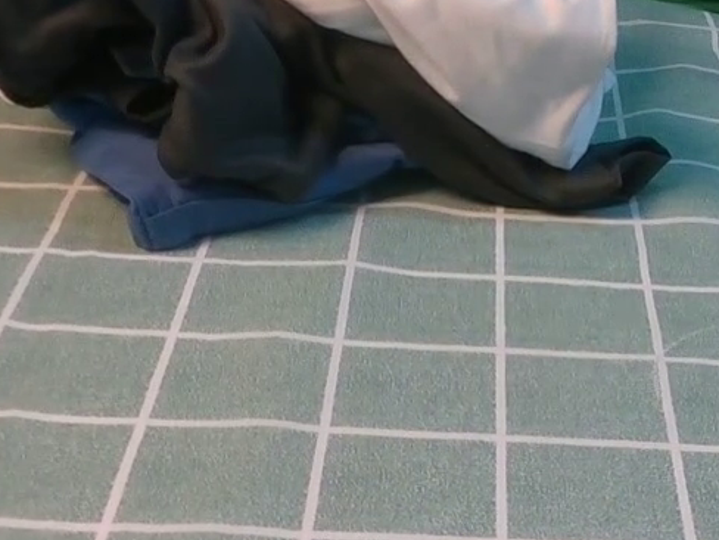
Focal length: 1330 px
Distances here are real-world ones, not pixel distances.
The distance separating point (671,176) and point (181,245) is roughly 17.7 cm.
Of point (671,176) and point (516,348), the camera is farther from point (671,176).
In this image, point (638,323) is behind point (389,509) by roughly 6.7 cm.
